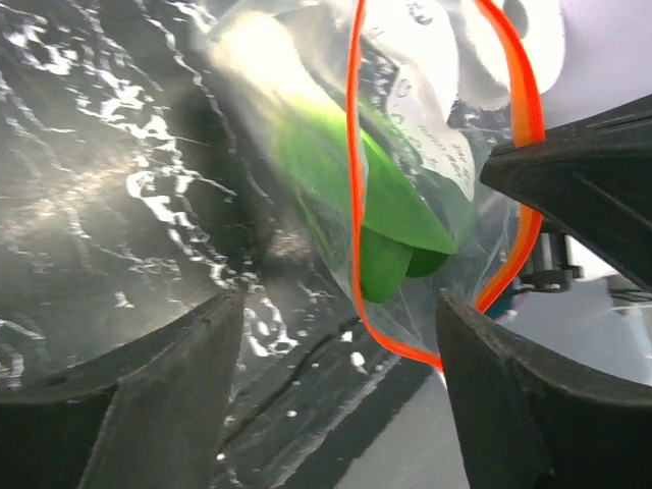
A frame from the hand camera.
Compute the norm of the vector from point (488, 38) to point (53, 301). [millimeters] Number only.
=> 526
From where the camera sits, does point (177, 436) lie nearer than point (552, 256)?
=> Yes.
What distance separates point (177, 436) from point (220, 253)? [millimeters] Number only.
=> 325
